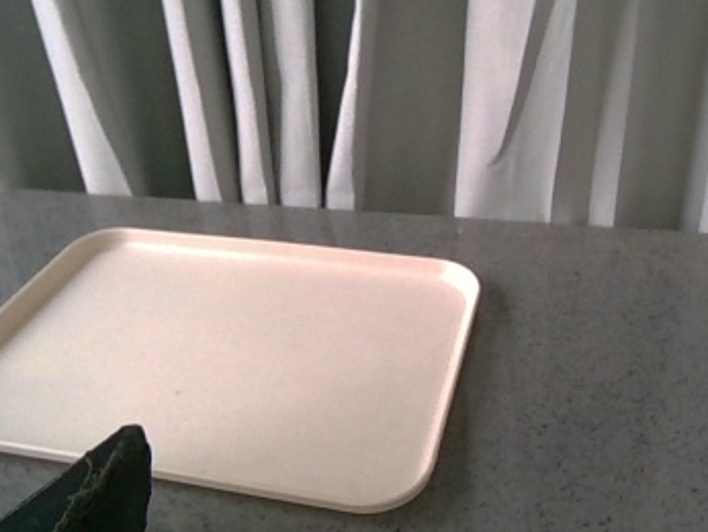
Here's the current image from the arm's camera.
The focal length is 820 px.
Depth of the spot at 181,299 from the viewer? A rough figure will do. Tell me briefly.
=> 0.57 metres from the camera.
Is a plate visible? Answer yes or no.
=> Yes.
The spot at 25,418 is how far from the camera? A rough figure will do. Tell me briefly.
=> Roughly 0.47 metres from the viewpoint.
